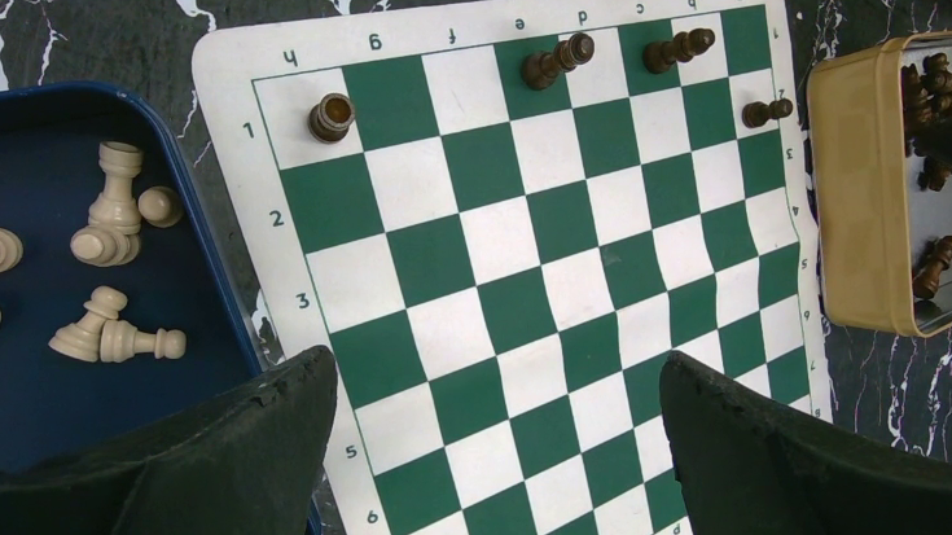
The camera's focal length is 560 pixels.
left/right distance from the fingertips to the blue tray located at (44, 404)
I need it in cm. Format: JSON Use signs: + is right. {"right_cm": -17.3}
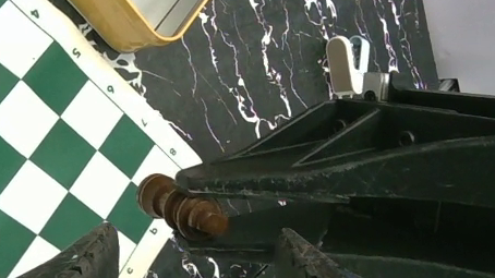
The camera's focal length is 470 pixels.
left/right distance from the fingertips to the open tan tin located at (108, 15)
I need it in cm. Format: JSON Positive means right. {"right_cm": -6.1}
